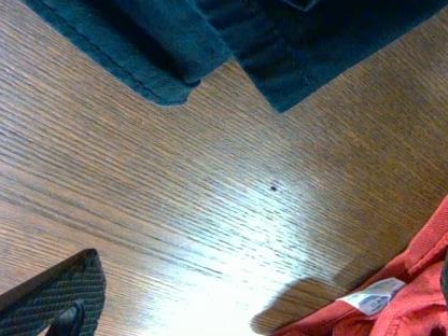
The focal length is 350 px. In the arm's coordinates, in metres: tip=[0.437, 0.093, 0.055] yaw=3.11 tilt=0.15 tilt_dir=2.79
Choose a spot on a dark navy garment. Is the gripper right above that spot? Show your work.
Dark navy garment: at (165, 11)
Going straight down, the gripper lands at: (252, 150)
Offset right in the image ≈ -0.024 m
Offset up in the image ≈ 0.061 m
Image right, in the arm's axes = (cos(yaw), sin(yaw)) = (cos(3.11), sin(3.11)) = (-1.000, 0.032)
Image up, in the arm's axes = (-sin(yaw), cos(yaw)) = (-0.032, -1.000)
Move = offset right × image right + offset up × image up = -0.024 × (-1.000, 0.032) + 0.061 × (-0.032, -1.000) = (0.022, -0.062) m
Target = tip + move = (0.437, 0.093) + (0.022, -0.062) = (0.459, 0.031) m
Length of the move = √(0.022² + (-0.062)²) = 0.066 m
Lined up (within 0.02 m)? 0.066 ≥ 0.02, so no
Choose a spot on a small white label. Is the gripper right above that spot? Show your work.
Small white label: at (368, 299)
Going straight down, the gripper lands at: (252, 150)
Offset right in the image ≈ 0.066 m
Offset up in the image ≈ -0.102 m
Image right, in the arm's axes = (cos(yaw), sin(yaw)) = (cos(3.11), sin(3.11)) = (-1.000, 0.032)
Image up, in the arm's axes = (-sin(yaw), cos(yaw)) = (-0.032, -1.000)
Move = offset right × image right + offset up × image up = 0.066 × (-1.000, 0.032) + (-0.102) × (-0.032, -1.000) = (-0.063, 0.104) m
Target = tip + move = (0.437, 0.093) + (-0.063, 0.104) = (0.374, 0.197) m
Length of the move = √((-0.063)² + 0.104²) = 0.122 m
Lined up (within 0.02 m)? 0.122 ≥ 0.02, so no
